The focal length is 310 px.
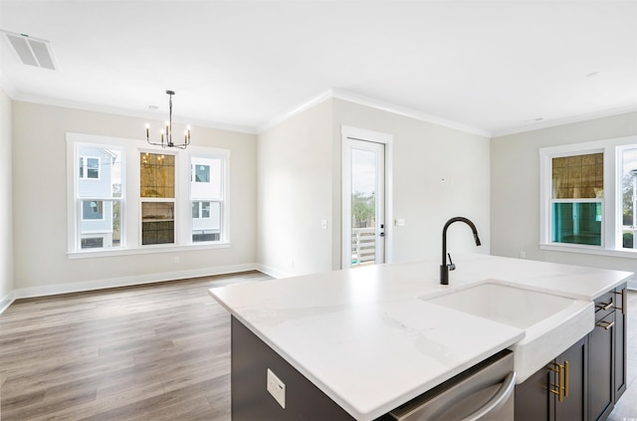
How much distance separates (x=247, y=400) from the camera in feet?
4.12

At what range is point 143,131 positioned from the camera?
16.7ft

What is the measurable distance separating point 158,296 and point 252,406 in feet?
12.5

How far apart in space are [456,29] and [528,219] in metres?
4.45

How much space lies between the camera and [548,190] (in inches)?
219

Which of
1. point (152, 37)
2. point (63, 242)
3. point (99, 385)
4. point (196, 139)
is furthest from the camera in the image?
point (196, 139)

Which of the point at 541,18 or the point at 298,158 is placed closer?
the point at 541,18

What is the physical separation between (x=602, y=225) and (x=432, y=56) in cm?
417

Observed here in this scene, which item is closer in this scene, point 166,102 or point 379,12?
point 379,12

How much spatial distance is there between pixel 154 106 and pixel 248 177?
198cm

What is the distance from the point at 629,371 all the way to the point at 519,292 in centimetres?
174

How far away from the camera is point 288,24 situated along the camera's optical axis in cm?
266

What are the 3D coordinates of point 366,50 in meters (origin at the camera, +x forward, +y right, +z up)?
(3.08, 0.47, 1.57)

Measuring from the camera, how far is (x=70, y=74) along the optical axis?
3.65 m

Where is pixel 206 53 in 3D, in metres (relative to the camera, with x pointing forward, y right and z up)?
(3.14, -1.12, 1.57)

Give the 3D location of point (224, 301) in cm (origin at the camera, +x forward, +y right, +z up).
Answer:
(138, -41, -40)

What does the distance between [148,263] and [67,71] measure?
2948mm

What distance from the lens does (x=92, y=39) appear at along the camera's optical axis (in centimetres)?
287

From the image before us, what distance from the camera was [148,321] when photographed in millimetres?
3445

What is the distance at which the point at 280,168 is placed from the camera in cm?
537

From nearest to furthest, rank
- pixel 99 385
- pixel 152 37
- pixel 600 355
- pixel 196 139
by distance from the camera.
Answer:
1. pixel 600 355
2. pixel 99 385
3. pixel 152 37
4. pixel 196 139

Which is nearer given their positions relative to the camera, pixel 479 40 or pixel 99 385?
pixel 99 385

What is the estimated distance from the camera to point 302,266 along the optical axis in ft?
15.8
